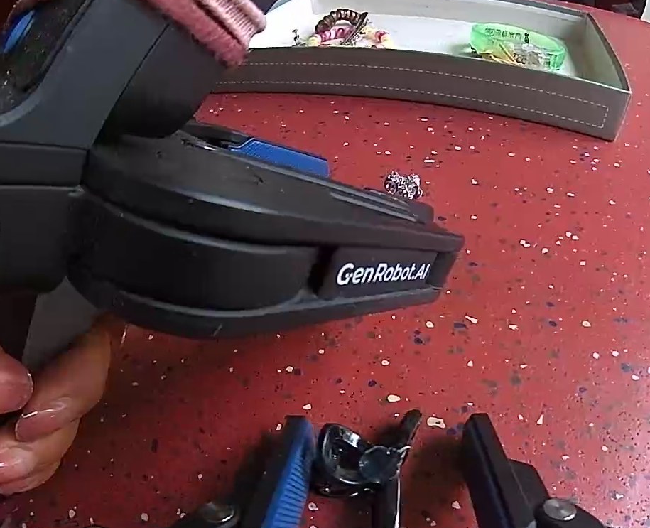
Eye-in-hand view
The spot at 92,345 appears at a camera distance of 0.101 m.
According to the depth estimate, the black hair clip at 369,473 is 0.106 m from the camera.
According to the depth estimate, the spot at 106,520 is 0.113 m from the camera.
